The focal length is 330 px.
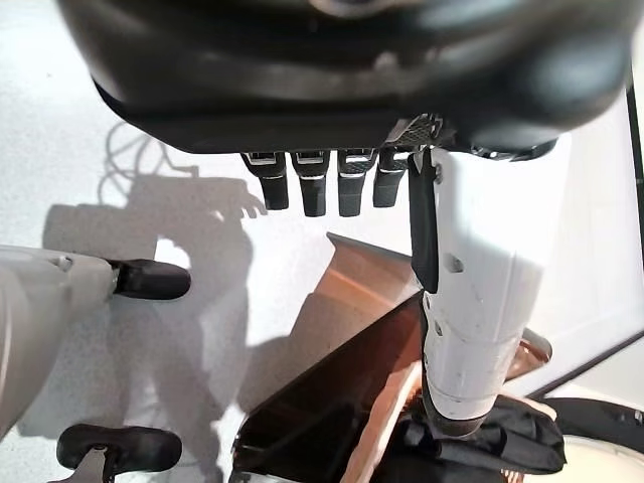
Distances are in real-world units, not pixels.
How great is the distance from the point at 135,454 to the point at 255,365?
21.8cm

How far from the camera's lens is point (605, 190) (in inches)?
46.12

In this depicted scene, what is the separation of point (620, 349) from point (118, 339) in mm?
1538

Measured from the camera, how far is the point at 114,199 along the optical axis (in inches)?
21.42

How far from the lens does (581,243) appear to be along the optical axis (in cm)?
110.1

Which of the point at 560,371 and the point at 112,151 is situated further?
the point at 560,371

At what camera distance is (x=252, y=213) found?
0.639 meters

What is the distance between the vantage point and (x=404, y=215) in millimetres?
787

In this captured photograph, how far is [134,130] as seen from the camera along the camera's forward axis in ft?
1.836

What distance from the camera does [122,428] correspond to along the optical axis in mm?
533

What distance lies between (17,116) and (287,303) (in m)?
0.528

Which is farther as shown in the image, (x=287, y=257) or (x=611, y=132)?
(x=611, y=132)

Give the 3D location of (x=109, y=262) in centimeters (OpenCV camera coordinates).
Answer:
(-33.9, 3.9, 50.1)

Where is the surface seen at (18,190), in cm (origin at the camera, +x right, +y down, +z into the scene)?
(-47.3, -6.9, 49.3)

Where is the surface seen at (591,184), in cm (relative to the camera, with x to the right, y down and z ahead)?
(90.1, -18.0, 113.5)

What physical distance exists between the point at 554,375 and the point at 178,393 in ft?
3.547

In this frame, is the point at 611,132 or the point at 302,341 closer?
the point at 302,341

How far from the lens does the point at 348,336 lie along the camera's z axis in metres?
0.707

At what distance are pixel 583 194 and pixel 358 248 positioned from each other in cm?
95.6

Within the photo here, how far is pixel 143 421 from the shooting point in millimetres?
548

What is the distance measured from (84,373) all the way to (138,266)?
0.628ft
